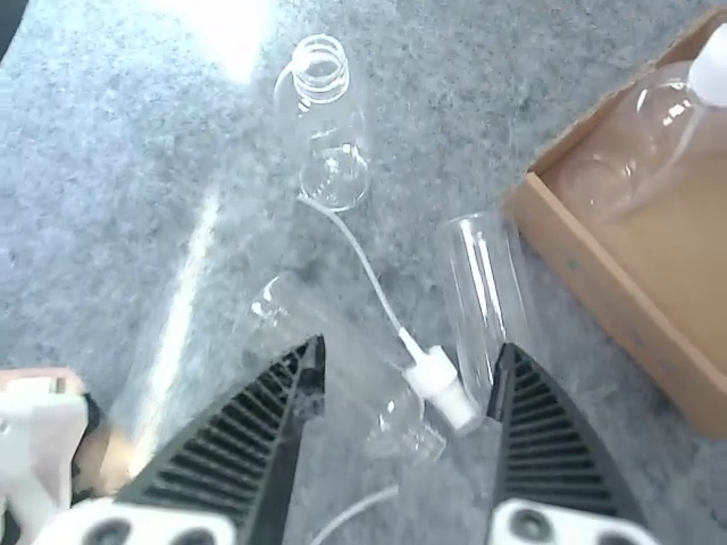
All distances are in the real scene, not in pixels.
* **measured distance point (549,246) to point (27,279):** 27.9 cm
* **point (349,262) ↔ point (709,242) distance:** 19.9 cm
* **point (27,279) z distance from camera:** 28.0 cm
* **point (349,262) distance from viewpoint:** 28.1 cm
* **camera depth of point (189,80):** 30.7 cm
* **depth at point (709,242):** 28.3 cm
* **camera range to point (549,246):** 26.3 cm
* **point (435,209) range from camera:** 28.8 cm
